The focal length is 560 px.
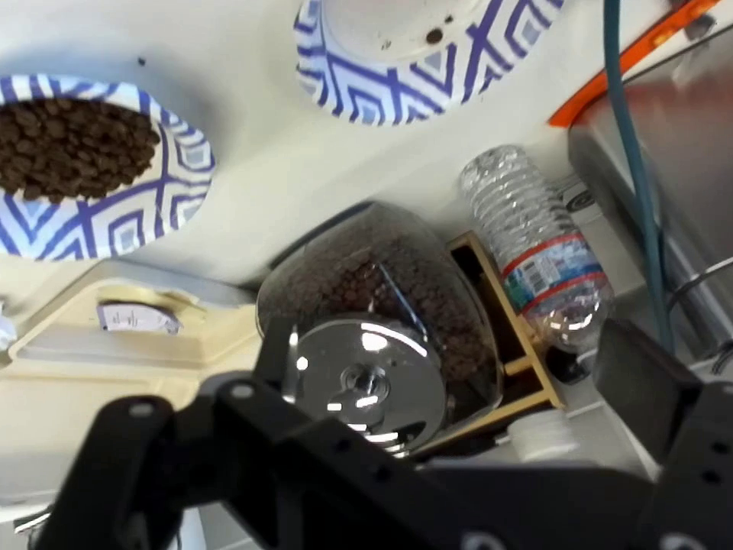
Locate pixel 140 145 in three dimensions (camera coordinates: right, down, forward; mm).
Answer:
(-132, -76, 322)

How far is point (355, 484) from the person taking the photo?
0.081 meters

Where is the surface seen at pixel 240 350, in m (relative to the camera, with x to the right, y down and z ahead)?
(-0.136, 0.081, 0.597)

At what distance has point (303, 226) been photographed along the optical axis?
0.479 meters

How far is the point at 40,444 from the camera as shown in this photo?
0.553 metres

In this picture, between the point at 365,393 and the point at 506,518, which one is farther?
the point at 365,393

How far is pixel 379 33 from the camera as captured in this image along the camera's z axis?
0.322 meters

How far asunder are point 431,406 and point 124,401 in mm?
332

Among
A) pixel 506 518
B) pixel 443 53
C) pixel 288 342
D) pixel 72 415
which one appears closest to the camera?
pixel 506 518

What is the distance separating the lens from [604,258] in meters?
0.633

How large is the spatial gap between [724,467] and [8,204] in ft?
1.193

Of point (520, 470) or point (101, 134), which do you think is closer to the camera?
point (520, 470)

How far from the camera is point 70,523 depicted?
7.8cm

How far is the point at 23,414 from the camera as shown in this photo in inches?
20.60

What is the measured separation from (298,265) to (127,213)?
5.84 inches

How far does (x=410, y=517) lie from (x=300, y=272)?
38.6 centimetres

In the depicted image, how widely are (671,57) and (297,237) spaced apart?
33.1 cm

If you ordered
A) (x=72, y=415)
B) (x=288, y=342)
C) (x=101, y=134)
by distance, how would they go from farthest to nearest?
(x=72, y=415), (x=101, y=134), (x=288, y=342)

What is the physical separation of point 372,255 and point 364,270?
0.013 m

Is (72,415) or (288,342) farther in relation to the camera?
(72,415)

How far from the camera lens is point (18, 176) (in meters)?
0.310

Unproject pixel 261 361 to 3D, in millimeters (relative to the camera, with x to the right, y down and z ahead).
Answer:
(-24, 20, 128)

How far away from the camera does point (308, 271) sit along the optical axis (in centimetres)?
44.8
